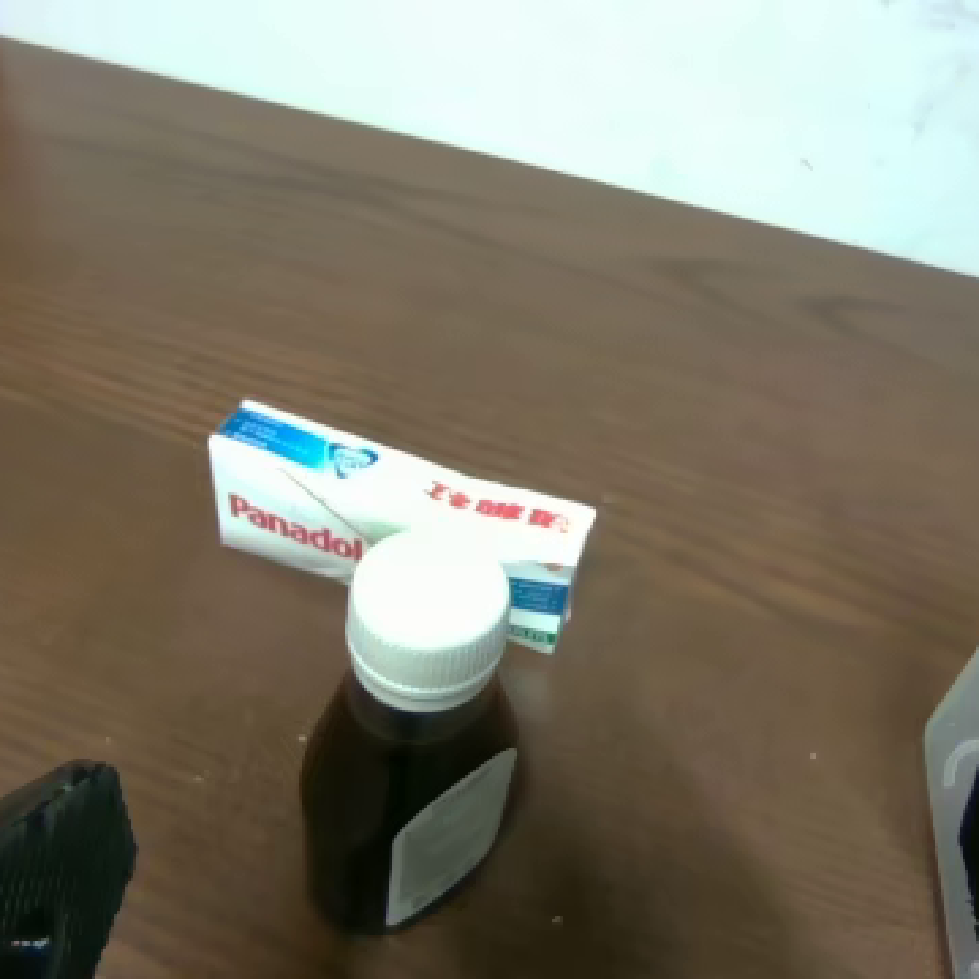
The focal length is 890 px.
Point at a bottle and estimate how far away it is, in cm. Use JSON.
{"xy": [414, 746], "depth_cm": 17.1}
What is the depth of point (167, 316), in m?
0.412
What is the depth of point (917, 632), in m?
0.330
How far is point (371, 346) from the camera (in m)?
0.416
